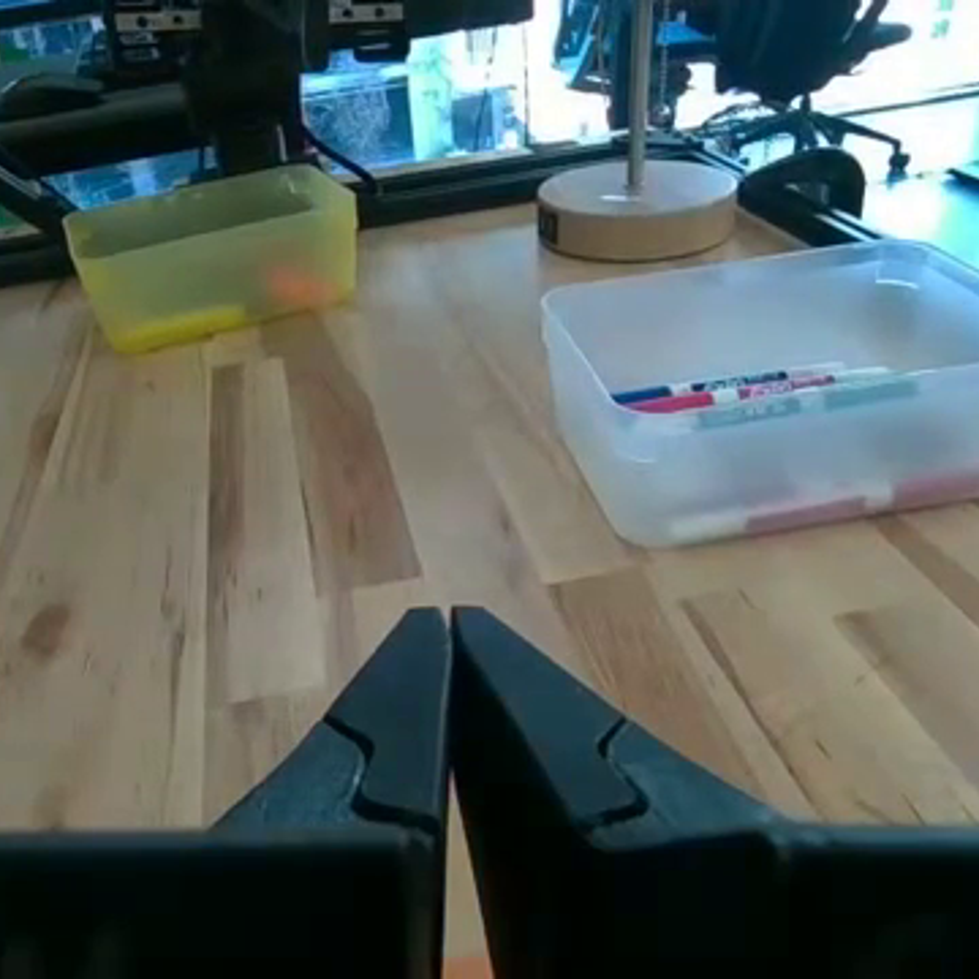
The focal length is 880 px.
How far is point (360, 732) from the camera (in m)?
0.071
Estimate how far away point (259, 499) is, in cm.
41.4
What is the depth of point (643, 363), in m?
0.428
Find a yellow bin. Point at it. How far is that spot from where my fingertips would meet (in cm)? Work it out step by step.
Where the fingertips would meet: pixel (457, 638), depth ≈ 10.9 cm
Yellow bin: pixel (218, 256), depth ≈ 55.3 cm
Forward = object depth − fingertip depth = 55.3 − 10.9 = 44.4 cm
Right of the fingertips ≈ -10.7 cm
Down from the fingertips ≈ -16.5 cm
Straight-line distance = √(forward² + right² + down²) = √(44.4² + (-10.7)² + (-16.5)²) = 48.6 cm
